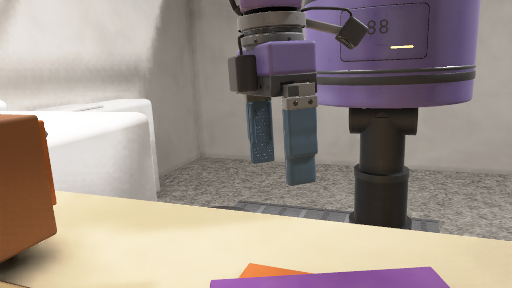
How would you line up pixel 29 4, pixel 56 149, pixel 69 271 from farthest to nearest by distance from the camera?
pixel 29 4 → pixel 56 149 → pixel 69 271

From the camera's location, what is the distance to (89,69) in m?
2.861

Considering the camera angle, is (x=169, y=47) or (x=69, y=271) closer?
(x=69, y=271)

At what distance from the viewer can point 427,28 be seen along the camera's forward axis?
2.030ft

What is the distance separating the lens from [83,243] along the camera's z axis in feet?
1.907

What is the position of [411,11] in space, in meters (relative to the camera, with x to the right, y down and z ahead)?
(0.259, -0.221, 0.613)

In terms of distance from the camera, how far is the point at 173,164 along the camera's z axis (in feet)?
13.112

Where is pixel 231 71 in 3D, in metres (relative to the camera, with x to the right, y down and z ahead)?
(-0.025, -0.073, 0.372)

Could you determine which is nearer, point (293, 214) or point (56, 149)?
point (56, 149)

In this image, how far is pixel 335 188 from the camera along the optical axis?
127.31 inches

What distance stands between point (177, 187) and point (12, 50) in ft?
5.602

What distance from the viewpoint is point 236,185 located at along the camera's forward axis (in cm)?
342.7

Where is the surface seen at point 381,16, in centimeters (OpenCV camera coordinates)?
(21.3, -21.7, 62.6)

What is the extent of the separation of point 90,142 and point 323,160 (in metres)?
3.159

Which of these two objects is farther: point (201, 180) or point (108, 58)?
point (201, 180)

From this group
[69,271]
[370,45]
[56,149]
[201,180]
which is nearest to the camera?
[69,271]

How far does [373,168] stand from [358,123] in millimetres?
105

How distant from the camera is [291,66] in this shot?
34.0 centimetres

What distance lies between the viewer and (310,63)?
0.346 m

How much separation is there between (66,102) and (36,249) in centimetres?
239.2

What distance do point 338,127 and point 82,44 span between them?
2497 mm

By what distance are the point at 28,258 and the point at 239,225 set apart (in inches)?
12.54

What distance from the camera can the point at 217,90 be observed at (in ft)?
13.994
